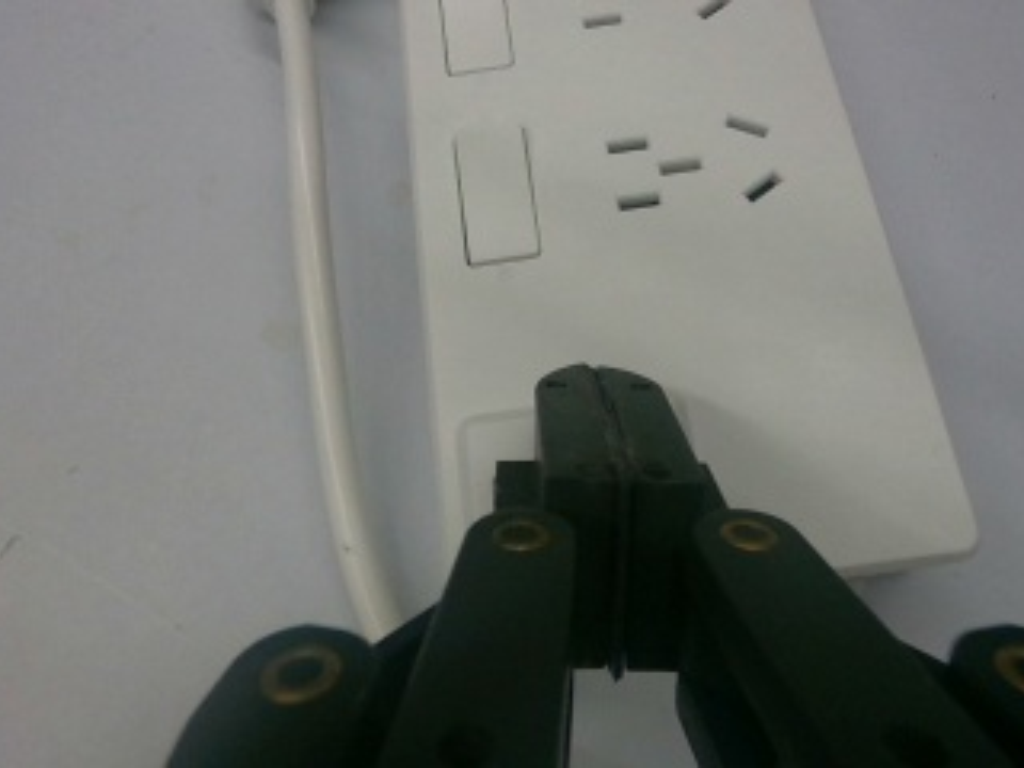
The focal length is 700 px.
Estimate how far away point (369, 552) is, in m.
0.133
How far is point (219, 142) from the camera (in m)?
0.172
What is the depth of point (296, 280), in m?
0.158
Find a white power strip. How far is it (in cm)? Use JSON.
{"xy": [651, 235], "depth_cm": 12.8}
